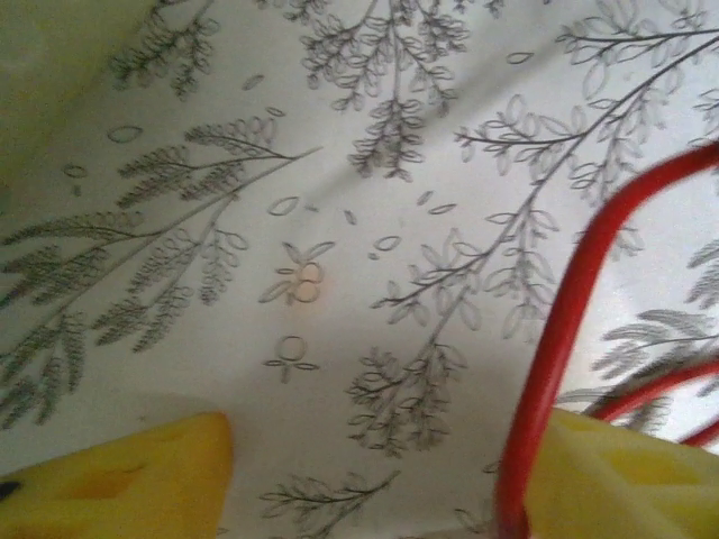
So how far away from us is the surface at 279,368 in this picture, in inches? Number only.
3.7
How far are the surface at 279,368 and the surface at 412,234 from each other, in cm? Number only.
4.1
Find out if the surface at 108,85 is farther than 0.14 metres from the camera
no
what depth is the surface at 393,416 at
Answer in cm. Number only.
9.6
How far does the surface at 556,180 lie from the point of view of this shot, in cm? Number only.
9.7
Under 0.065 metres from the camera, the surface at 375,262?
no
